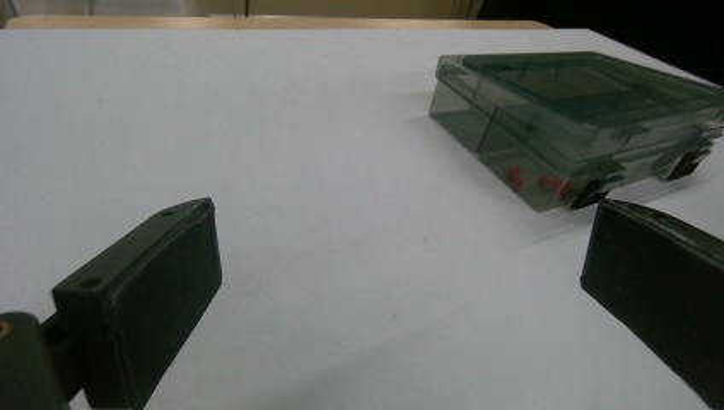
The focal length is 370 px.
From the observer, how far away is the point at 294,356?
0.475 ft

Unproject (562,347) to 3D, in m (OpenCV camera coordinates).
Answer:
(0.091, 0.064, 0.166)

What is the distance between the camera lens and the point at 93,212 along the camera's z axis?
0.588ft

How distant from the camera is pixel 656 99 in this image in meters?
0.33

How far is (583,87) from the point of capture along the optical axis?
1.081ft

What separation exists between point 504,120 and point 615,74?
19.6cm

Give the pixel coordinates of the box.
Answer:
[579, 120]

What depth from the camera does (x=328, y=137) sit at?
0.852 feet

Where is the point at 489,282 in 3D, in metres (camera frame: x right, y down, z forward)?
(0.064, 0.039, 0.187)

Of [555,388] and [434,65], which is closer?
[555,388]

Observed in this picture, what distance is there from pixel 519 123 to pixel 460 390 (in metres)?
0.16

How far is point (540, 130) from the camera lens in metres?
0.22

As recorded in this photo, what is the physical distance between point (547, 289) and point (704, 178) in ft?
0.76

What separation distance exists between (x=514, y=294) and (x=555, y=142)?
0.09 meters

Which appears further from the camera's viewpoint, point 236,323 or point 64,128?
point 64,128

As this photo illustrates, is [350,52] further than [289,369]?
Yes

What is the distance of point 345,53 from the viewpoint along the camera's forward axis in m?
0.38

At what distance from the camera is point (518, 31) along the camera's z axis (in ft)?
1.82
